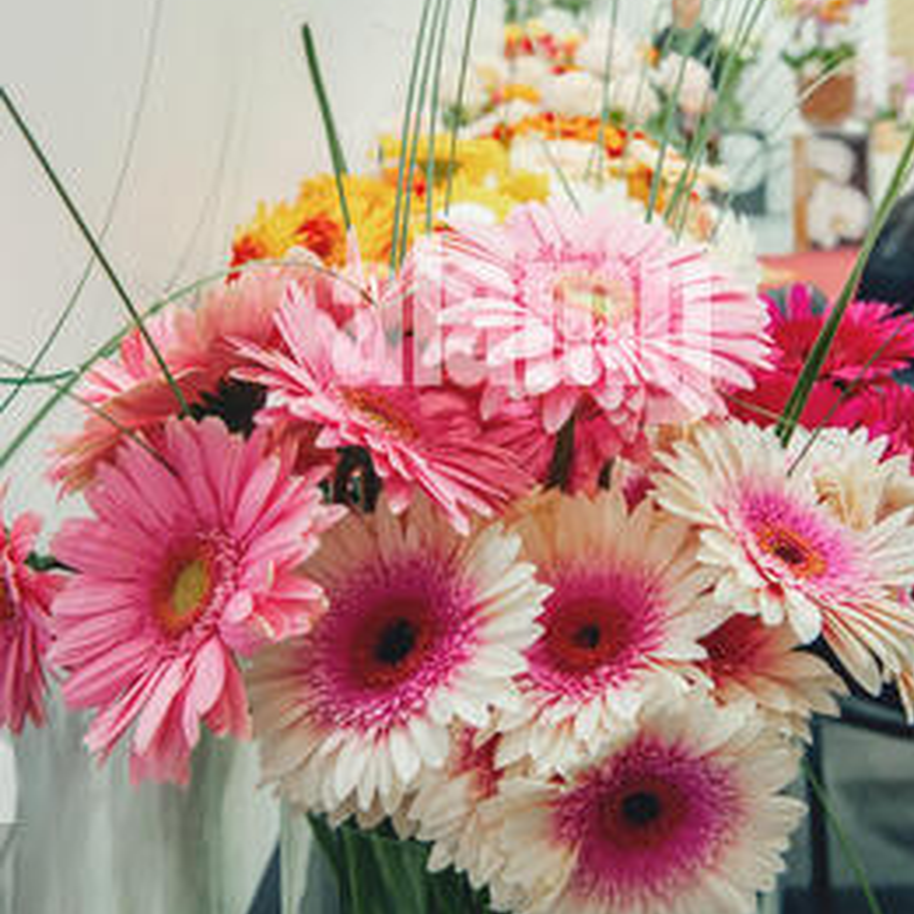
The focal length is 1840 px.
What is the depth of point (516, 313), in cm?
58.2
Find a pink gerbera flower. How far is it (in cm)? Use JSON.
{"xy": [180, 590], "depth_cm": 58.5}
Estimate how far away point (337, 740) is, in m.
0.580
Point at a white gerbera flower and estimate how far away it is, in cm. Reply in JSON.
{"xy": [393, 660], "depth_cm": 60.2}
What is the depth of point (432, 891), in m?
0.685
